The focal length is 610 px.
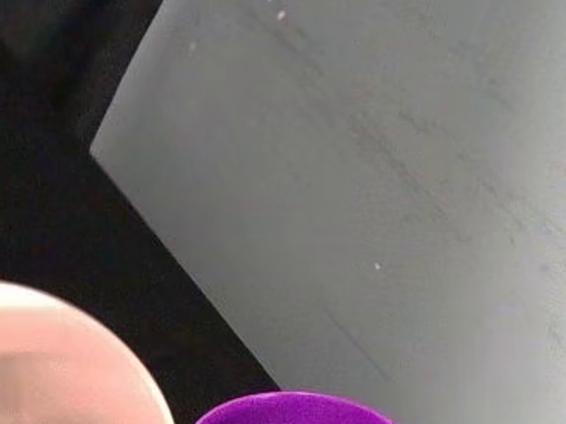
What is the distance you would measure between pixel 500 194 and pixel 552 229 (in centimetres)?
6.6

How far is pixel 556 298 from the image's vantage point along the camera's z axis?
2.184 ft

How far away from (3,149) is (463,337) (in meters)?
0.530

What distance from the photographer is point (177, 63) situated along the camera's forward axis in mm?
888

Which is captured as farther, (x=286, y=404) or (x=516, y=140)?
(x=516, y=140)

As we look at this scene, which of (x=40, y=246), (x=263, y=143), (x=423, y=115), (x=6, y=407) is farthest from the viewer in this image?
(x=263, y=143)

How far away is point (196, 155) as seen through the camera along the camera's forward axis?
0.874 meters

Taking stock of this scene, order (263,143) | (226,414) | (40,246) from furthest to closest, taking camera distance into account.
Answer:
(263,143) → (40,246) → (226,414)

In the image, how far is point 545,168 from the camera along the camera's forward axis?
2.204ft

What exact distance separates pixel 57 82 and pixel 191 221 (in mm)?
266

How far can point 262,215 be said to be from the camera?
2.712 ft

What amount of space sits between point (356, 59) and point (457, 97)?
0.442ft

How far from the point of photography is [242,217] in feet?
2.762

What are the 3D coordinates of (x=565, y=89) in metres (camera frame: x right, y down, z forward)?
(0.297, -0.128, 0.665)

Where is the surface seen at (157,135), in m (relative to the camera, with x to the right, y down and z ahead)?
(-0.187, -0.113, 0.906)

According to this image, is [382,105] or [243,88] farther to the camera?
[243,88]

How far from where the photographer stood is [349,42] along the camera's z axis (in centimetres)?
77.1

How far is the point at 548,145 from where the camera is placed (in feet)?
2.201

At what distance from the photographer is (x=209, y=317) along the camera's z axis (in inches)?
19.29

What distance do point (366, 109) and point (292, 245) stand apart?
0.196 metres

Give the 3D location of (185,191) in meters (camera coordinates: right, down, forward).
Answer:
(-0.143, -0.030, 0.884)

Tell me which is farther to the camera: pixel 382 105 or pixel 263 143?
pixel 263 143

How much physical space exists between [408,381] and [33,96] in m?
0.534
